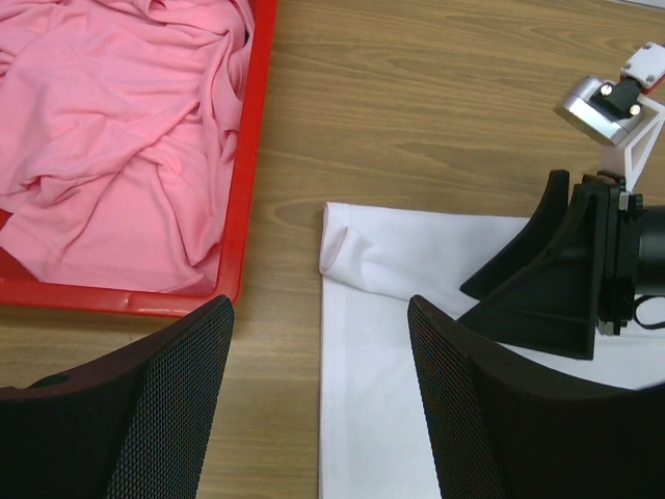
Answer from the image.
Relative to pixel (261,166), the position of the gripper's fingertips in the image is lower.
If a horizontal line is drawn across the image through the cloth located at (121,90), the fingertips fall below it.
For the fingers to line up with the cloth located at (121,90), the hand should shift 0.168 m left.
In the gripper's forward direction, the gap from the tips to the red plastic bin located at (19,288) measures 0.045 m.
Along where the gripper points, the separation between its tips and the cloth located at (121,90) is 0.232 m.
